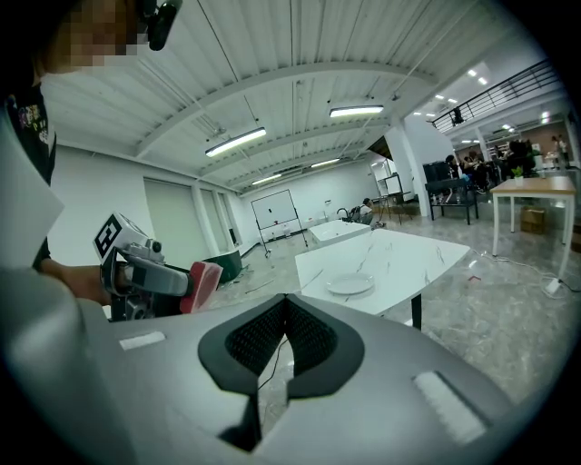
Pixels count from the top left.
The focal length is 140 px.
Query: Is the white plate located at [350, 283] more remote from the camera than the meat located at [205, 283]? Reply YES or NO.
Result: YES
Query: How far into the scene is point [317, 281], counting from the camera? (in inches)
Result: 22.9
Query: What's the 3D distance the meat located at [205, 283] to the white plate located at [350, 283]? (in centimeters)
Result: 49.2
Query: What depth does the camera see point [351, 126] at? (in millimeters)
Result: 3092
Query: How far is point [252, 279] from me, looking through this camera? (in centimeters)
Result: 279.7
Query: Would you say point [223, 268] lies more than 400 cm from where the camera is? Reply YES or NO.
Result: NO
